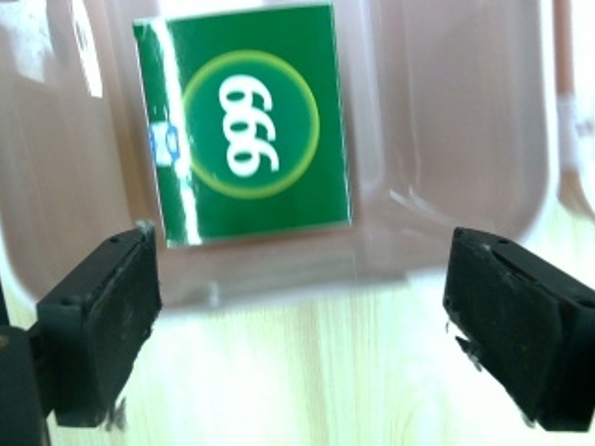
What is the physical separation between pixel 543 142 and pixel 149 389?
0.922 feet

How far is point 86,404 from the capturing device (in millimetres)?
67

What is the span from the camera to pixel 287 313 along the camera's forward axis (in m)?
0.25

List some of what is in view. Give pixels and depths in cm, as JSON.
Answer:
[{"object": "box wall", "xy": [467, 119], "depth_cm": 24.1}]

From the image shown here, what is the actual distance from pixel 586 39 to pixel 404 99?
4.21 inches

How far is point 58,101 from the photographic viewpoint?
20.7 cm

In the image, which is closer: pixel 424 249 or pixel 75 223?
pixel 75 223

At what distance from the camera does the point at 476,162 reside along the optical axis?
0.24 m

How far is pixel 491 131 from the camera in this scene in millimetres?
243

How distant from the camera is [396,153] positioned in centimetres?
23.9

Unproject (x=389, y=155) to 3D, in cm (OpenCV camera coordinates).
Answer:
(5.3, -3.9, 23.9)

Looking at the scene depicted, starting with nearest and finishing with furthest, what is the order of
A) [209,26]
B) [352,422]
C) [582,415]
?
[582,415], [209,26], [352,422]

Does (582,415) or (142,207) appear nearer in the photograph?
(582,415)

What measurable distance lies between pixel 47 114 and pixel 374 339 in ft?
0.76

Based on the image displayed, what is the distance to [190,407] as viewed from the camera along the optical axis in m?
0.25

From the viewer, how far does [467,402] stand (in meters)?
0.27

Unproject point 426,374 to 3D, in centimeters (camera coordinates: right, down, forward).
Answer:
(8.2, 9.7, 26.5)

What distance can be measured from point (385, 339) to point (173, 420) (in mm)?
145
